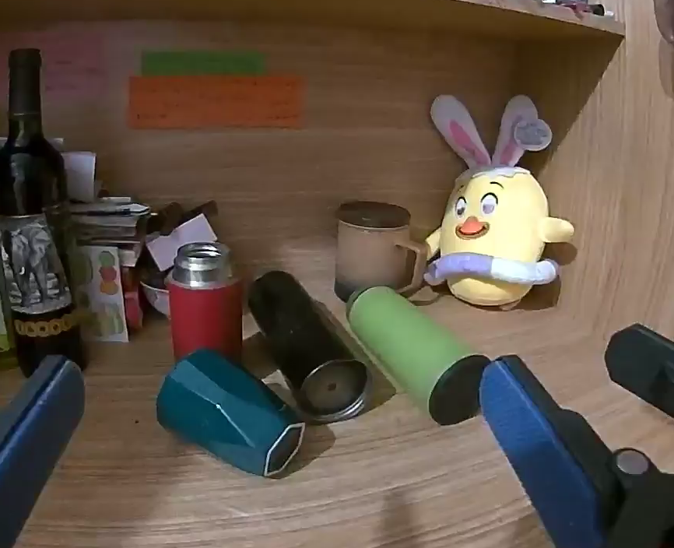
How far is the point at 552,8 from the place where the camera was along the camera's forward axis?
0.383m

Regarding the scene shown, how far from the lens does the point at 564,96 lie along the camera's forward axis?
1.777 feet

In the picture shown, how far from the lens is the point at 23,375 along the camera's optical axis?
380 millimetres

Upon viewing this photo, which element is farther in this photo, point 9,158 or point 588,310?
point 588,310

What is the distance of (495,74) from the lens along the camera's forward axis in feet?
2.054

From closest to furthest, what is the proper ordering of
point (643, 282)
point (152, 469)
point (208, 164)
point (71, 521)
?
point (71, 521)
point (152, 469)
point (643, 282)
point (208, 164)

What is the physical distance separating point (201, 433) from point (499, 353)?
0.334 meters

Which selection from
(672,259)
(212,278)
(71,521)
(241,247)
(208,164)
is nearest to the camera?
(71,521)

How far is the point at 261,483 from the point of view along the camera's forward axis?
31.1 cm

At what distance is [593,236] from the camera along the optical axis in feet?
1.746

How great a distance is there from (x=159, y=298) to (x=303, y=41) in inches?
13.71

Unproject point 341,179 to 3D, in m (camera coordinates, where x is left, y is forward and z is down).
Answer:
(-0.006, 0.611, -0.122)

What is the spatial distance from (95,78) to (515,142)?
53.8cm

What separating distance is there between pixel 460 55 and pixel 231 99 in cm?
32.3

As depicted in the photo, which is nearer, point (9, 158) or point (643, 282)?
point (9, 158)

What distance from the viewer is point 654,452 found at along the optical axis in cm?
33.0

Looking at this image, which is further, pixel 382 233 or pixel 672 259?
pixel 382 233

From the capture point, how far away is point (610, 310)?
51.2cm

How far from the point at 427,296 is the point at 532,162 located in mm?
241

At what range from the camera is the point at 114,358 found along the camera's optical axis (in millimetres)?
436

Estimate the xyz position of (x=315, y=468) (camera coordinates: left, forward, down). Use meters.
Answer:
(0.013, 0.331, 0.143)

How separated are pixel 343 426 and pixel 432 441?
2.89 inches

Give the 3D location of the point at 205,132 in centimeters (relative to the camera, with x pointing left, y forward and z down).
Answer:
(15.5, 53.3, -16.7)
